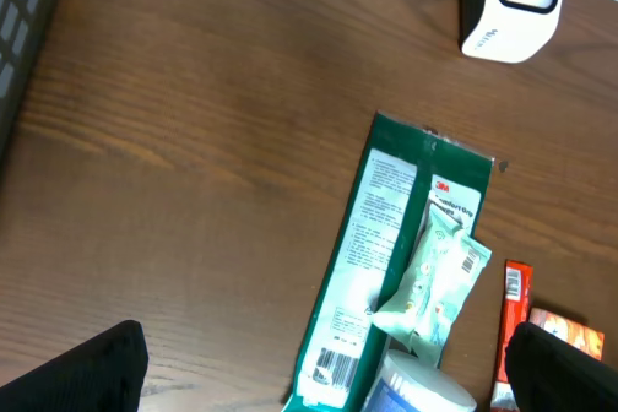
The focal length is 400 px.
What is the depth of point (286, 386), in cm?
36.2
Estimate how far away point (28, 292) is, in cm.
32.8
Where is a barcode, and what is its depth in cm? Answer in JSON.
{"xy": [335, 368], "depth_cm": 36.2}
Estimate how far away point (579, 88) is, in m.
0.485
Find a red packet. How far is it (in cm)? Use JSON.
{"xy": [518, 270], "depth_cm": 42.7}
